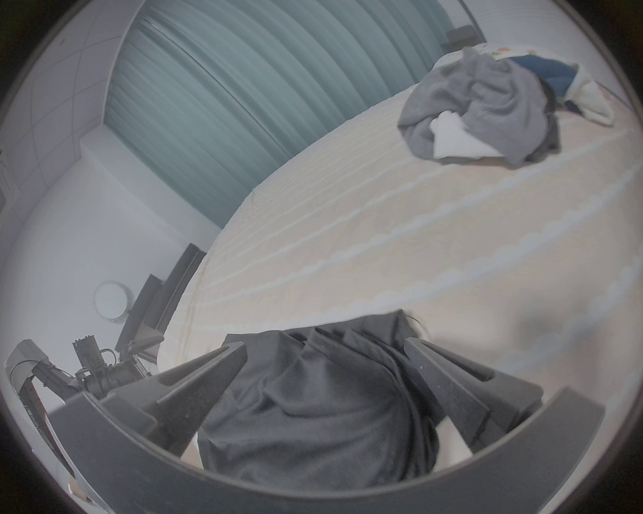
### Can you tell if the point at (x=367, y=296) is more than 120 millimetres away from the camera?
Yes.

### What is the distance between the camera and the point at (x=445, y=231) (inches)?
5.9

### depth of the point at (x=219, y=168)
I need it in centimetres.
160.9

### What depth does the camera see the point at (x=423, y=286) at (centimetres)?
13.7

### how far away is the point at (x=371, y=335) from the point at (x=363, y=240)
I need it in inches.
4.7

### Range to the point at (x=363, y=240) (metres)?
0.216

